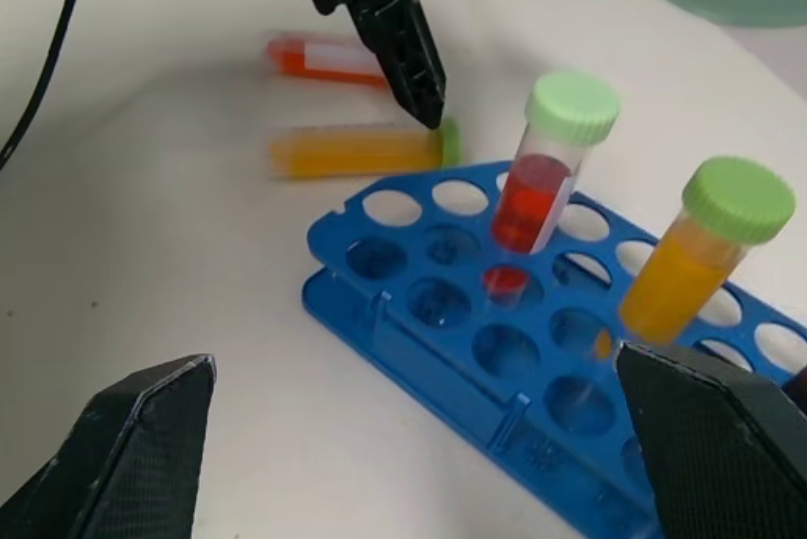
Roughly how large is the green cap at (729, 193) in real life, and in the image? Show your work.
Physical span ≈ 3.3 cm
Opposite edges: (697, 172), (780, 227)
Span in pixels = √((780 - 697)² + (227 - 172)²) = 100 px
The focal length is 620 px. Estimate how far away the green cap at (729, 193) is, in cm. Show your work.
Distance from the camera = focal length × physical span / span in pixels = 620 × 3.3 / 100 = 20.5 cm
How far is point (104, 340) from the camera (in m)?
0.284
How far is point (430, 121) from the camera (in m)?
0.355
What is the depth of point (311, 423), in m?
0.270
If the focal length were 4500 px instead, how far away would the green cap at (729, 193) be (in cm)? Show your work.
Distance from the camera = focal length × physical span / span in pixels = 4500 × 3.3 / 100 = 148.5 cm
